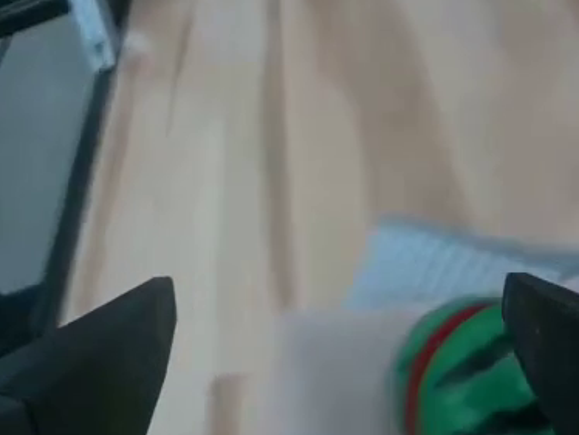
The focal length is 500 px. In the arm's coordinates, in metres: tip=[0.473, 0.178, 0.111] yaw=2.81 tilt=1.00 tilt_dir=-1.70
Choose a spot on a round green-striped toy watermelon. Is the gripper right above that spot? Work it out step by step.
Round green-striped toy watermelon: at (474, 423)
Spot straight below the gripper: (397, 398)
Error right in the picture ≈ 0.024 m
Error up in the picture ≈ -0.019 m
Picture right, in the arm's axes = (cos(yaw), sin(yaw)) = (cos(2.81), sin(2.81)) = (-0.946, 0.326)
Picture up, in the arm's axes = (-sin(yaw), cos(yaw)) = (-0.326, -0.946)
Move = error right × picture right + error up × picture up = 0.024 × (-0.946, 0.326) + (-0.019) × (-0.326, -0.946) = (-0.017, 0.026) m
Target = tip + move = (0.473, 0.178) + (-0.017, 0.026) = (0.456, 0.204) m
Length of the move = √((-0.017)² + 0.026²) = 0.031 m
Lined up (within 0.02 m)? 0.031 ≥ 0.02, so no
